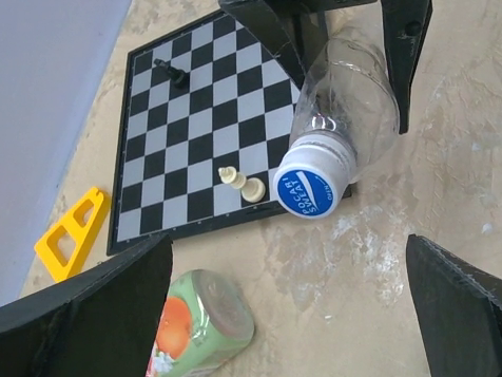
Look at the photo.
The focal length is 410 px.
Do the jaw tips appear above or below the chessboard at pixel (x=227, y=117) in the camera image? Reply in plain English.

The jaw tips appear below the chessboard at pixel (x=227, y=117) in the camera image.

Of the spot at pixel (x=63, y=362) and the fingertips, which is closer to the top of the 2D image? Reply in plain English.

The fingertips are nearer the top of the 2D image than the spot at pixel (x=63, y=362).

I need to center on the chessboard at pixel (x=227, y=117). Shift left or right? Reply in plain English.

To grasp the chessboard, the jaws have to slide left.

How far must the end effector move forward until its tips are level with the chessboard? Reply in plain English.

The fingertips would draw even with the chessboard after a forward move of 0.301 m.

